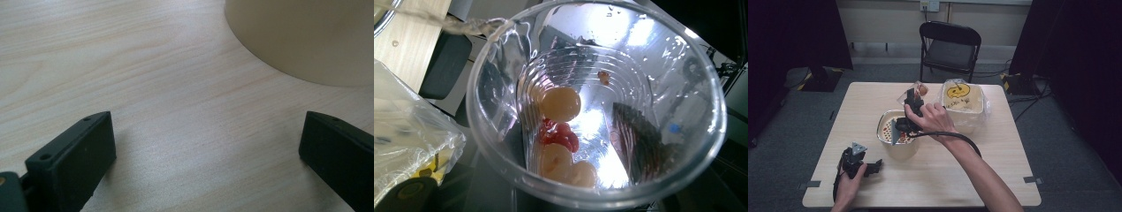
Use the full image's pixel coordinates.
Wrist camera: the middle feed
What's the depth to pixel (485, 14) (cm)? 138.5
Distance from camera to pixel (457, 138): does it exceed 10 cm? yes
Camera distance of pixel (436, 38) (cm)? 37.1
